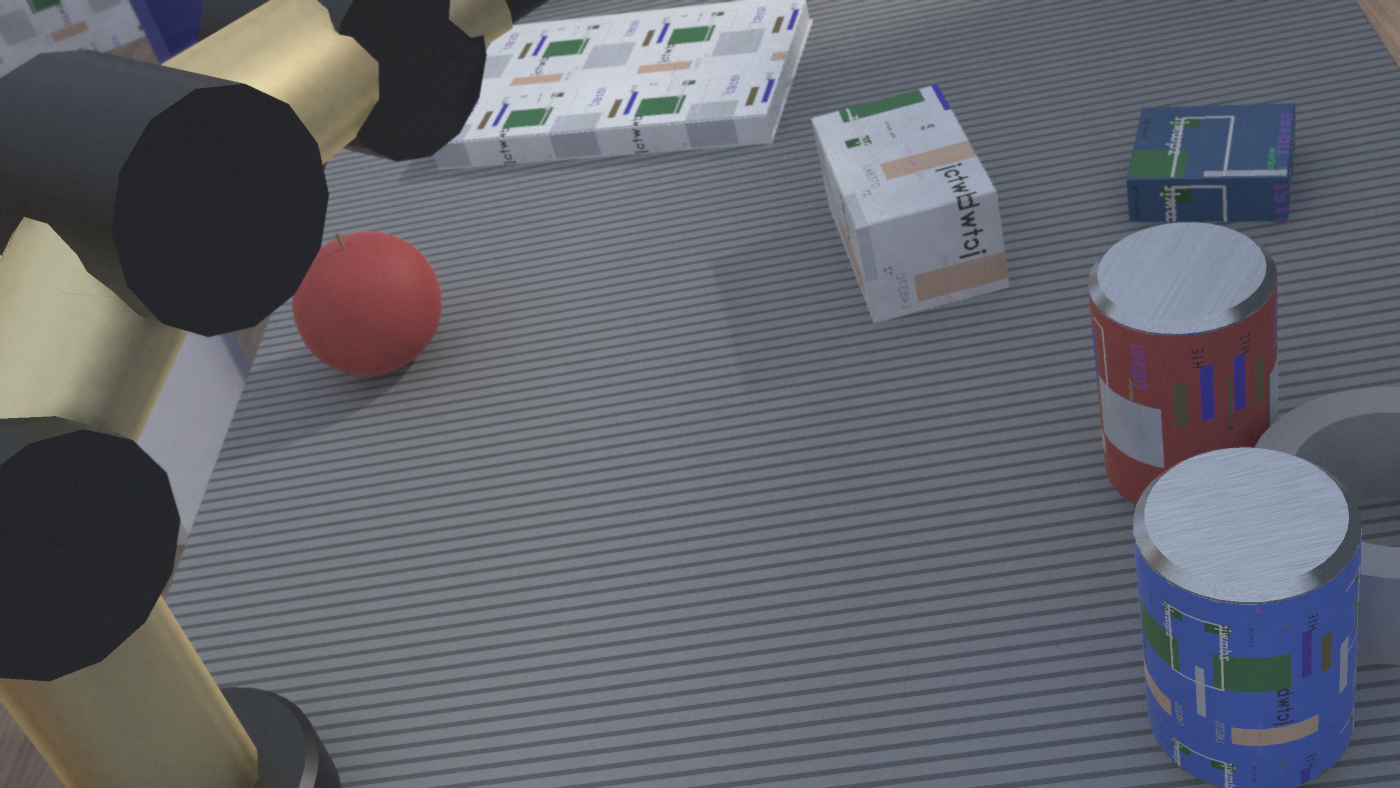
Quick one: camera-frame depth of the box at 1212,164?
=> 85.5 cm.
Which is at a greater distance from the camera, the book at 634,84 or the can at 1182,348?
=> The book.
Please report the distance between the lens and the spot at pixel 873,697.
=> 67.1 cm.
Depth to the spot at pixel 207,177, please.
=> 55.1 cm.
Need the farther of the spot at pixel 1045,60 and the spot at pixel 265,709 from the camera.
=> The spot at pixel 1045,60.
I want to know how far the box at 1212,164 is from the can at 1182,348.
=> 24.8 cm.
